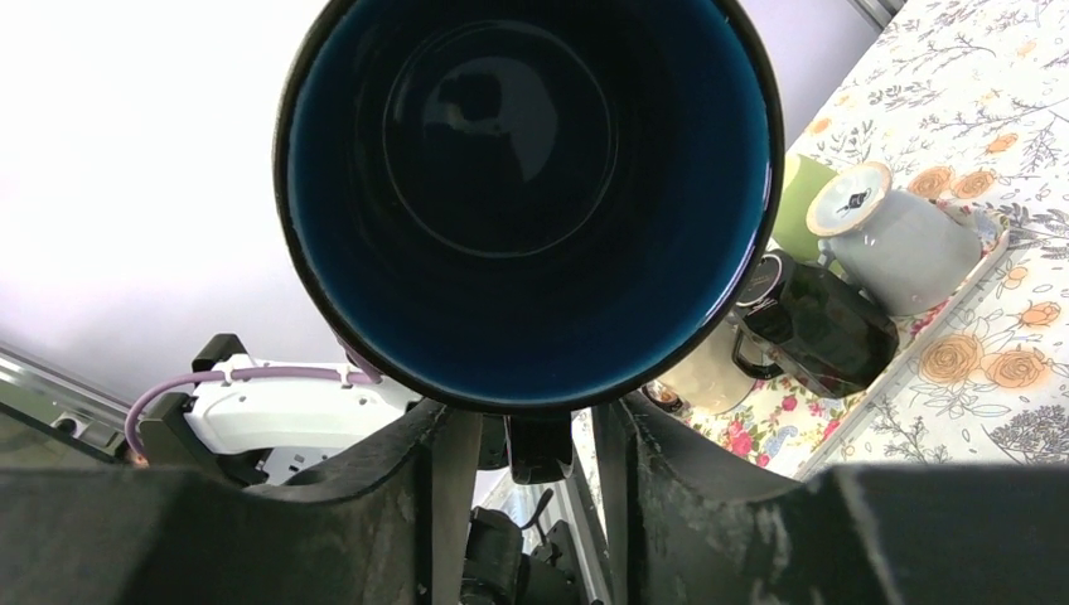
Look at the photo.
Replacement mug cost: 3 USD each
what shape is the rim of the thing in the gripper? Round, a circle
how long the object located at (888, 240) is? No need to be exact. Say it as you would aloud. twelve centimetres
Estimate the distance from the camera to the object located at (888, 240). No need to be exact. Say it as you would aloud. thirty-nine centimetres
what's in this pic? A gripper is holding a mug with a dark blue inside up to the camera, with more mugs on a floral tray and a white robot arm in the background.
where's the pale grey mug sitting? It's lying on the floral tray, next to the black mug.
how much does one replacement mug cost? A replacement mug costs 3 USD.
